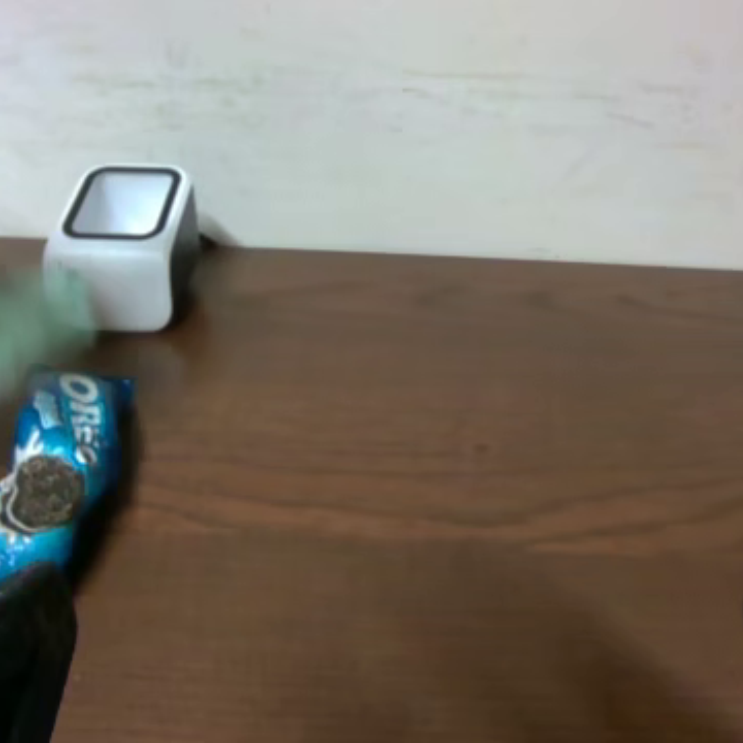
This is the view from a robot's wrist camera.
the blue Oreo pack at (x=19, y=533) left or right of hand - Left.
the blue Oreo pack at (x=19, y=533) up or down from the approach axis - Down.
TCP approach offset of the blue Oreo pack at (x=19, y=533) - 14.5 cm.
